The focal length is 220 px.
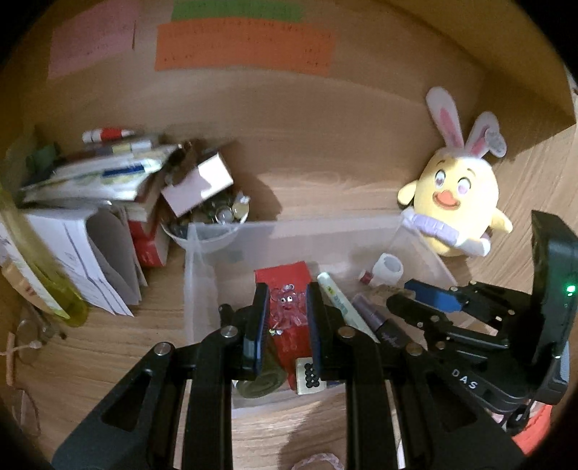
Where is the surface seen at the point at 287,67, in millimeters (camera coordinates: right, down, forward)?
(-2, -189, 201)

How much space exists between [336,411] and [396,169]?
0.358 meters

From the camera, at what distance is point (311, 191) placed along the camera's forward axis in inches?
13.05

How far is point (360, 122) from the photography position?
267 mm

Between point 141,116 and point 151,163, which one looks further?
point 141,116

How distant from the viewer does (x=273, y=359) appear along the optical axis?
146mm

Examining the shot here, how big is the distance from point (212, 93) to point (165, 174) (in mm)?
104

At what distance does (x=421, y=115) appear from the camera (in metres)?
0.269

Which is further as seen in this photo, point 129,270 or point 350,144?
point 350,144

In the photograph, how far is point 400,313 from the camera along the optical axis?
151 millimetres

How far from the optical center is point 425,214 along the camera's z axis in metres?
0.299

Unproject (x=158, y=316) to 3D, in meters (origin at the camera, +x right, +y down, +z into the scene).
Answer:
(-0.136, 0.086, 0.191)

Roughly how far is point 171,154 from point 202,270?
0.384ft

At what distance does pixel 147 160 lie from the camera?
147 millimetres

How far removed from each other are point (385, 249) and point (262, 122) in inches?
9.26

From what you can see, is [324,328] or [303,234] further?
[303,234]

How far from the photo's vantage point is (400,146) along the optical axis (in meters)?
0.307

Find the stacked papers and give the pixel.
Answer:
[89, 180]
